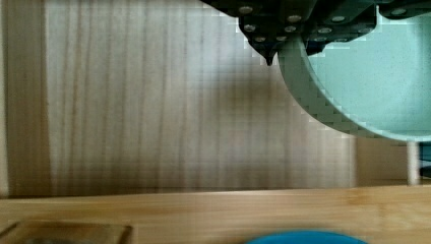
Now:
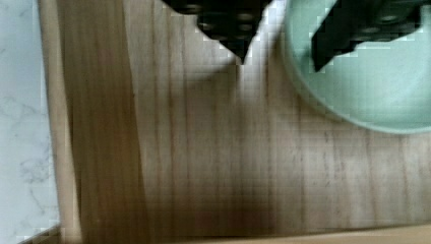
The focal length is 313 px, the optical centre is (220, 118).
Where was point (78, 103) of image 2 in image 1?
[10, 116]
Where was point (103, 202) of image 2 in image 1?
[20, 175]
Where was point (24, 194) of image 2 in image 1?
out of view
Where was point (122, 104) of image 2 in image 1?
[38, 111]
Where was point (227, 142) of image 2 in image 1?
[111, 141]
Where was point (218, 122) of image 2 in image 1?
[106, 128]
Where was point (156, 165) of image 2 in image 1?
[59, 153]
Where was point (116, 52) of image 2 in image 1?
[37, 77]
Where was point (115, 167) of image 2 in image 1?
[30, 153]
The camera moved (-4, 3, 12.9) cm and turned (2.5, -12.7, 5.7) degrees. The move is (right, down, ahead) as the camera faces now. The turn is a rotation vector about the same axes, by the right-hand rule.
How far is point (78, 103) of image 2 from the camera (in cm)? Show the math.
In image 1: (10, 116)
Lens distortion: small
With the camera's turn undone = (10, 116) rotated by (-2.5, 12.7, -5.7) degrees = (100, 145)
Disparity in y = 145 - 103 = 42 px
Pixels from centre = 145 - 118 = 27 px
Depth = (focal length * move down - pixels from centre * move ahead) / disparity = (313 * 3 - 27 * 12.9) / 42 = (939 - 348.3) / 42 = 590.7 / 42 = 14.1 cm
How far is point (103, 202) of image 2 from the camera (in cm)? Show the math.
In image 1: (20, 175)
Lens distortion: small
With the camera's turn undone = (20, 175) rotated by (-2.5, 12.7, -5.7) degrees = (112, 197)
Disparity in x = 112 - 103 = 9 px, too small to triangulate
Estimated depth: about 15.3 cm
